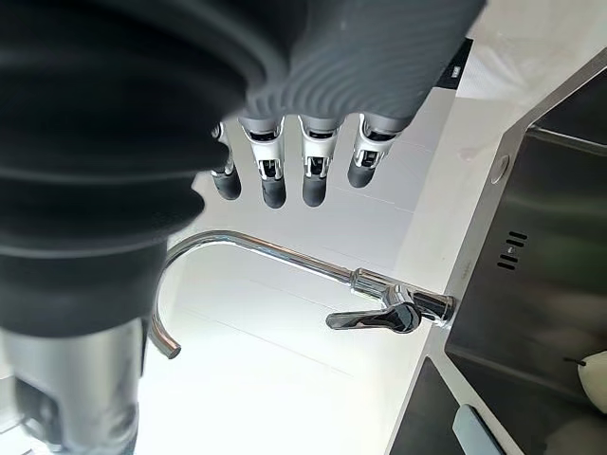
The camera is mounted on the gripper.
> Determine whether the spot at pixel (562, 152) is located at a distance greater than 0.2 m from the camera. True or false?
True.
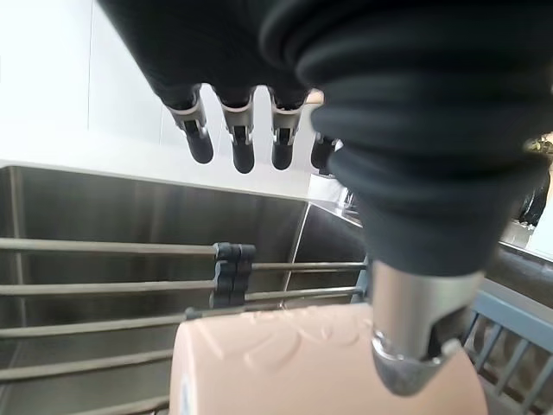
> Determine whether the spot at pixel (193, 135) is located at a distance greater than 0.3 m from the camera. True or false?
False.
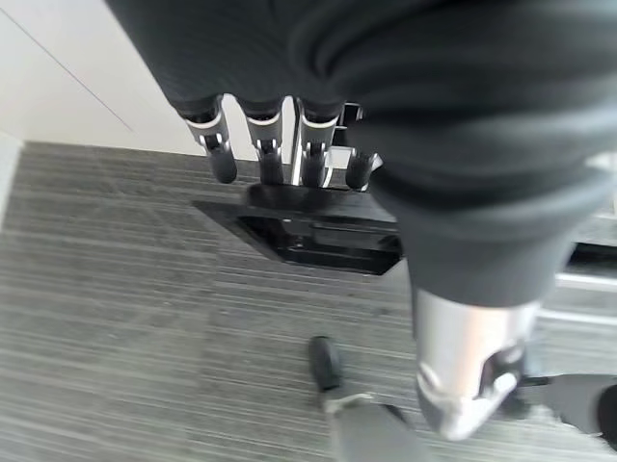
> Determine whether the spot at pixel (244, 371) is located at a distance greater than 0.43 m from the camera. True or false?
True.
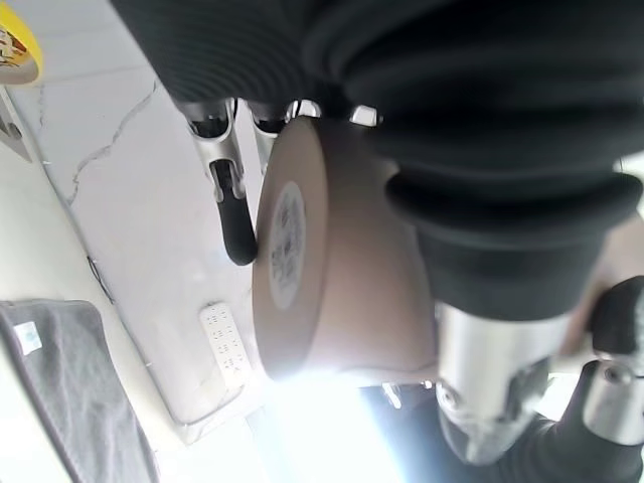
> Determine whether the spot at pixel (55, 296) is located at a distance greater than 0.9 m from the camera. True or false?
False.
